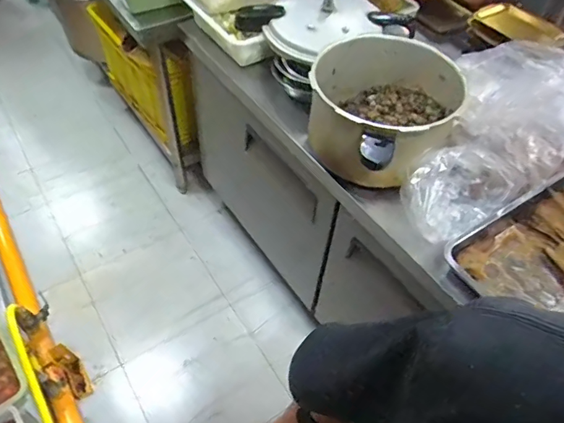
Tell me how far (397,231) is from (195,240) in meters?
0.983

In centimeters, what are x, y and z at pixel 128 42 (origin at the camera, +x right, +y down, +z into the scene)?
(-45.1, -49.6, 134.1)

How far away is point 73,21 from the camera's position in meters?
1.866

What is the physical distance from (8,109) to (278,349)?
156.5cm

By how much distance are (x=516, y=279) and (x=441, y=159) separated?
0.784 ft

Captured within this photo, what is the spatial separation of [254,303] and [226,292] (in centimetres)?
10.2

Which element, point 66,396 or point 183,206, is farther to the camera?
point 183,206

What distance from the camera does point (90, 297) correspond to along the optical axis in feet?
4.884

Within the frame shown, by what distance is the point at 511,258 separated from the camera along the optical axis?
0.804 m

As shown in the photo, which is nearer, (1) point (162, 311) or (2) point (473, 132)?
(2) point (473, 132)

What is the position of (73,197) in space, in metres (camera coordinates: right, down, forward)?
(-0.824, -0.055, 1.798)

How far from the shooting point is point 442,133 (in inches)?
32.66

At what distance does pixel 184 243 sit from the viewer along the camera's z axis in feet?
5.413

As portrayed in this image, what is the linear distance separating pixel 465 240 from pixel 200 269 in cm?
99.0

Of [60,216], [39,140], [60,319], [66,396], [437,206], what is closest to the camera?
[437,206]

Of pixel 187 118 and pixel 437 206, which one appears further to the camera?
pixel 187 118

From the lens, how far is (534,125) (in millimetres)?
859

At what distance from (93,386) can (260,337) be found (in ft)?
1.681

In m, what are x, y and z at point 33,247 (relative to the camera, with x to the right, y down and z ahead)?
(-0.875, 0.127, 1.601)

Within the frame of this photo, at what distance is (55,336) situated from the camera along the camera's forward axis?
1361 millimetres

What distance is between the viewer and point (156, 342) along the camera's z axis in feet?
4.743

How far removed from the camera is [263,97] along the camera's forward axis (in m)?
1.035

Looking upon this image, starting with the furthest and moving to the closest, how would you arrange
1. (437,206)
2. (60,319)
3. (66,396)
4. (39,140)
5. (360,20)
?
(39,140), (60,319), (66,396), (360,20), (437,206)
